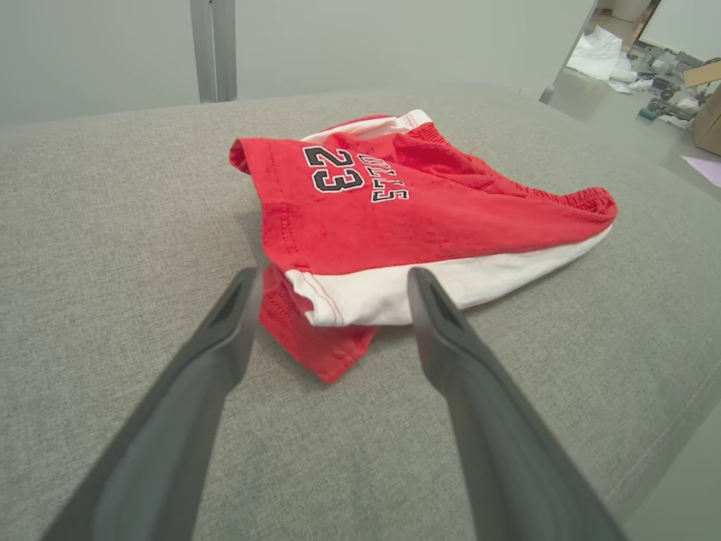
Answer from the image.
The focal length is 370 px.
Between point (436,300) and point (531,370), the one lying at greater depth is point (531,370).
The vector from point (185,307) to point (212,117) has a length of 24.9 centimetres.
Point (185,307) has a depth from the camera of 19.5 centimetres.
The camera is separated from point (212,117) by 35.8 centimetres.
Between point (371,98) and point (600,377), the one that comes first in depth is point (600,377).
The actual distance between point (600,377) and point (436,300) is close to 21.3 centimetres.
